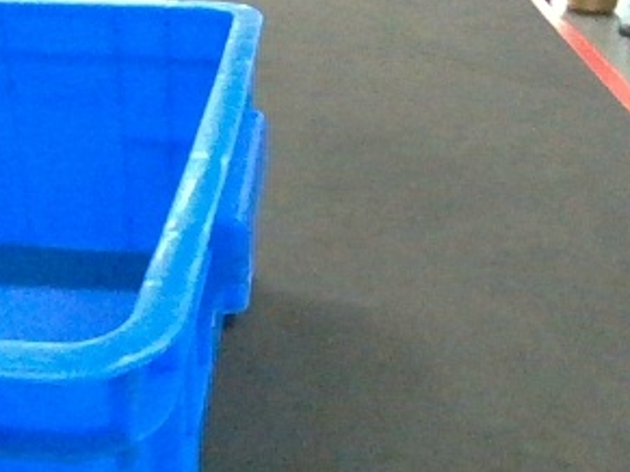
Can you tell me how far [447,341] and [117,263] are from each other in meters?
0.207

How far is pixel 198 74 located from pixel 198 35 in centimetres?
2.2

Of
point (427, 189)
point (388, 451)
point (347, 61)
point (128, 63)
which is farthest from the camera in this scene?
point (347, 61)

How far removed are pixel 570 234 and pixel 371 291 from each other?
18.4cm

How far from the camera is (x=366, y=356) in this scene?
0.499m

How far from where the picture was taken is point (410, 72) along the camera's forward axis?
0.991 metres

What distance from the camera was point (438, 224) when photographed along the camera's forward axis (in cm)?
66.3

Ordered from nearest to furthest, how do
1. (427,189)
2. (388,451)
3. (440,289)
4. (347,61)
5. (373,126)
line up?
1. (388,451)
2. (440,289)
3. (427,189)
4. (373,126)
5. (347,61)

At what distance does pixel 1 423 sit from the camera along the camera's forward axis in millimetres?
215

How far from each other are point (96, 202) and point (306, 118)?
0.358 meters

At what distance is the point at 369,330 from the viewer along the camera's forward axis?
523 millimetres

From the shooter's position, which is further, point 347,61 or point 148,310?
point 347,61

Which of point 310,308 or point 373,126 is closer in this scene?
point 310,308

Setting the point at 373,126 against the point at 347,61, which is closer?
the point at 373,126

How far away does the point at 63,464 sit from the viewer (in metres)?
0.220

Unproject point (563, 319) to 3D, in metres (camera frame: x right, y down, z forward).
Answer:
(0.155, 0.053, 0.554)

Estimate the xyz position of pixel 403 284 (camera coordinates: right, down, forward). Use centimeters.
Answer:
(5.8, 3.3, 57.6)

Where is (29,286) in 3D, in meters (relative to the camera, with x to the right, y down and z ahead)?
(-0.170, 0.030, 0.506)

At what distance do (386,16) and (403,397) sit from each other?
819 mm

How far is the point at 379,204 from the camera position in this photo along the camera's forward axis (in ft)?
2.262

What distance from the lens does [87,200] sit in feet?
1.740

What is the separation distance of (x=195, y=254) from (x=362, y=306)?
30.7 centimetres

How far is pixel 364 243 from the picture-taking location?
0.625 metres
